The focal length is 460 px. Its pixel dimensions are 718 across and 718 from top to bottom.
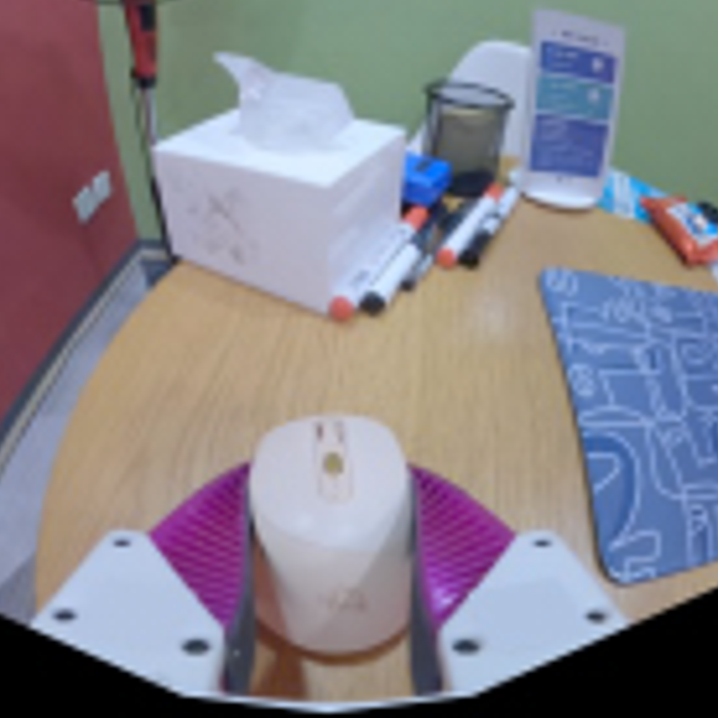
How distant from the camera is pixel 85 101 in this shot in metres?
0.977

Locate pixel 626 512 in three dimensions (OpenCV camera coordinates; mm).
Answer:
(140, 85, 197)

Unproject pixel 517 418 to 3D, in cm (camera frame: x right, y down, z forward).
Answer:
(8.9, 3.5, 24.5)

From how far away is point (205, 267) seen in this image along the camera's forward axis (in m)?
0.324

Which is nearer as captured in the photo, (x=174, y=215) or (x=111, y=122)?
(x=174, y=215)

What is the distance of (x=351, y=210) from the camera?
264 mm

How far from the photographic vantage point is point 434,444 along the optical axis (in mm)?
232

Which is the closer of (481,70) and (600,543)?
(600,543)

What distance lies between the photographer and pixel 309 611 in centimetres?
13.1

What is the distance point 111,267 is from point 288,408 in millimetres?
1385

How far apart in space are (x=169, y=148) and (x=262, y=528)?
25.3 centimetres

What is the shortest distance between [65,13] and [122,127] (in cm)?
45.7

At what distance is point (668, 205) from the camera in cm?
39.5

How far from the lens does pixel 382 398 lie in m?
0.251

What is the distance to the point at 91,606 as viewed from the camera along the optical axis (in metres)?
0.070

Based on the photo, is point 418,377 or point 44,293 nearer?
point 418,377

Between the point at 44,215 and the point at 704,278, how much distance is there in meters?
1.367

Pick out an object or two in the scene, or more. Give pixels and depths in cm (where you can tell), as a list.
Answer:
- white tissue box [278, 179]: 23.7 cm
- black mesh pen cup [470, 117]
- blue-white box [574, 106]: 35.2 cm
- blue patterned mouse mat [694, 413]: 24.0 cm
- wooden table [319, 345]: 27.6 cm
- white computer mouse [330, 548]: 12.0 cm
